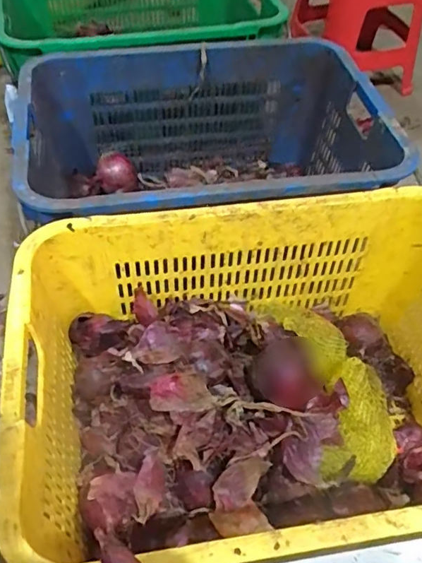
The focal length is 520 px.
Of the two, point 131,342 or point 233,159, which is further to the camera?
point 233,159

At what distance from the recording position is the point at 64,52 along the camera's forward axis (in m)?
0.96

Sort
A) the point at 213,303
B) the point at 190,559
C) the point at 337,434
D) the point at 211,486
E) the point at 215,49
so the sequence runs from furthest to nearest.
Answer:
the point at 215,49 > the point at 213,303 > the point at 337,434 > the point at 211,486 > the point at 190,559

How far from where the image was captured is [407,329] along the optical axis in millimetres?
858

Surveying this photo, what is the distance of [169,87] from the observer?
3.459 ft

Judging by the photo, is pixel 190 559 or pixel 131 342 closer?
pixel 190 559

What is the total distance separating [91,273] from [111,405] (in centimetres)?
18.9

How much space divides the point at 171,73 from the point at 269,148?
0.31m

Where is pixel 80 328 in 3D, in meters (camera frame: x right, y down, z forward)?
(-0.197, 0.070, 0.781)

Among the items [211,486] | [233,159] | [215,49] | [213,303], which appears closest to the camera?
[211,486]

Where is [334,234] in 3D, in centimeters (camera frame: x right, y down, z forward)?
(18.1, -6.9, 77.3)

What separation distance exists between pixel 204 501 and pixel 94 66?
79.0 cm

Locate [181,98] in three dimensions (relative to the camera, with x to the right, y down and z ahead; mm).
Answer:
(-60, -374, 1081)

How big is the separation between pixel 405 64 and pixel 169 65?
30.40 inches

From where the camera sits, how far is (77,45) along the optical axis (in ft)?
3.22

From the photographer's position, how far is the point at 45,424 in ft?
1.92

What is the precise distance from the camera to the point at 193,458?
0.64 m

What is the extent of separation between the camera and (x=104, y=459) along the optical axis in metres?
0.68

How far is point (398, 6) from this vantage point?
1.29m

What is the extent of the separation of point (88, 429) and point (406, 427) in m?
0.48

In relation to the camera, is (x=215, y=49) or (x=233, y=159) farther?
(x=233, y=159)

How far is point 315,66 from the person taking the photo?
105.9 centimetres

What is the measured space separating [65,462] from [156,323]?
21.9 cm
